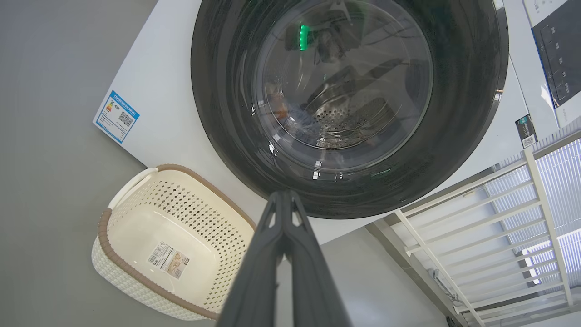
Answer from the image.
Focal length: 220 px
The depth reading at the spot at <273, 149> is four hundred nine millimetres.
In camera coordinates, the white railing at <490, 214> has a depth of one thousand one hundred fifty-three millimetres.
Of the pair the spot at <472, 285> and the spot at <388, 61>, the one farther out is the spot at <472, 285>.
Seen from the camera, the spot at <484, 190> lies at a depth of one thousand ninety-seven millimetres.
